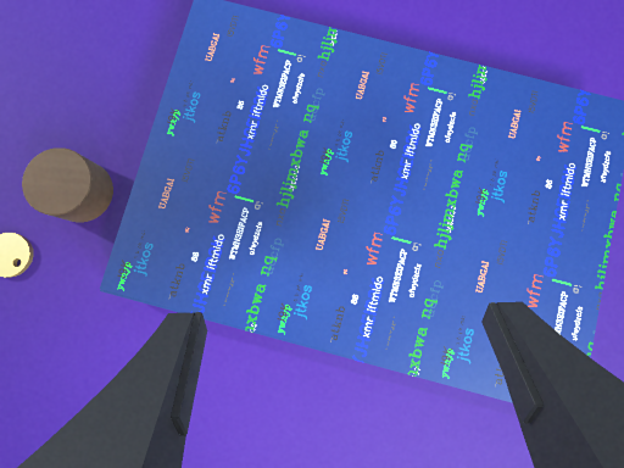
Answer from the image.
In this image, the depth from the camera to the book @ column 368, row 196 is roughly 18 cm.
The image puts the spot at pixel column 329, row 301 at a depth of 17 cm.
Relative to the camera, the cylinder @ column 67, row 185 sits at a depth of 18 cm.
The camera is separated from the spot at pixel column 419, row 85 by 18 cm.
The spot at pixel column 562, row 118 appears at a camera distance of 18 cm.
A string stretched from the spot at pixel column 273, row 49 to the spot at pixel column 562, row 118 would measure 13 cm.
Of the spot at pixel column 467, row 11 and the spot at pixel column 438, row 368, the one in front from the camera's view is the spot at pixel column 438, row 368.
